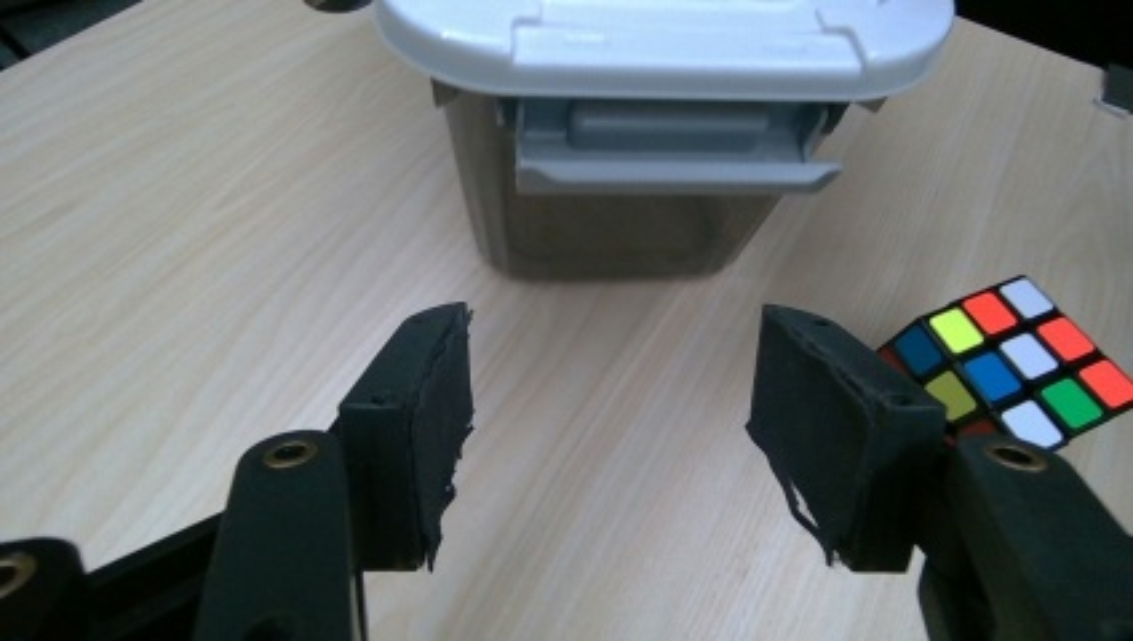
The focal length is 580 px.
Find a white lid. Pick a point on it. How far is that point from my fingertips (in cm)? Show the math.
Where the fingertips would meet: at (616, 359), depth ≈ 11.4 cm
White lid: at (722, 49), depth ≈ 15.1 cm
Forward = object depth - fingertip depth = 15.1 - 11.4 = 3.7 cm
Right of the fingertips ≈ 3.1 cm
Down from the fingertips ≈ -7.9 cm
Distance = √(forward² + right² + down²) = √(3.7² + 3.1² + (-7.9)²) = 9.3 cm
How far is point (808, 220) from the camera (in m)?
0.301
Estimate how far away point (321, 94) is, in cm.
32.4
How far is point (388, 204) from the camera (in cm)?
28.7
